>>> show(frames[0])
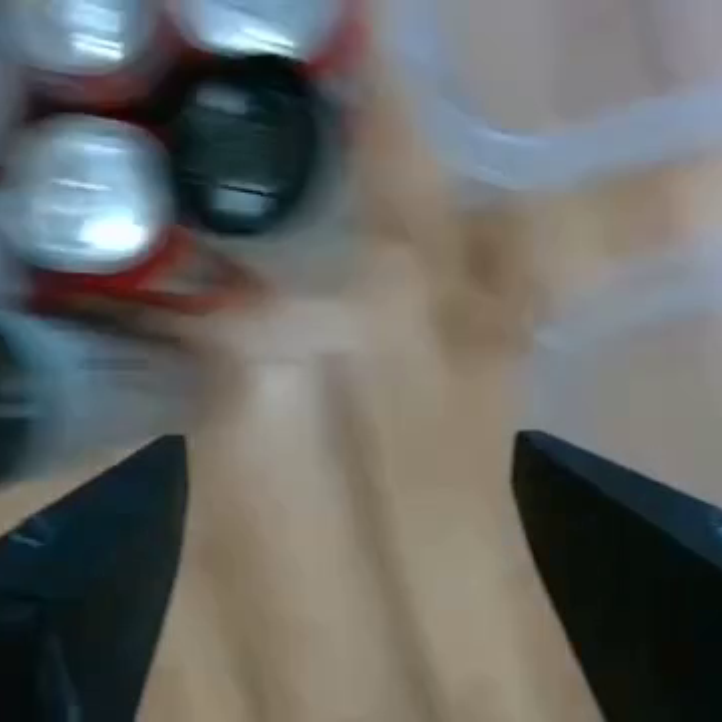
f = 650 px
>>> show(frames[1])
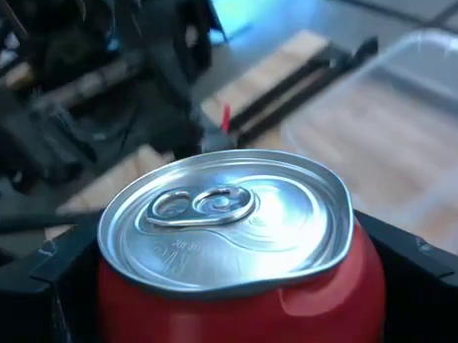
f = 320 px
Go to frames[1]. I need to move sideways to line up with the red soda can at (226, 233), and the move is 0.005 m left.
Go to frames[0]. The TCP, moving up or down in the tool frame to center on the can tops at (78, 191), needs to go 0.032 m up.
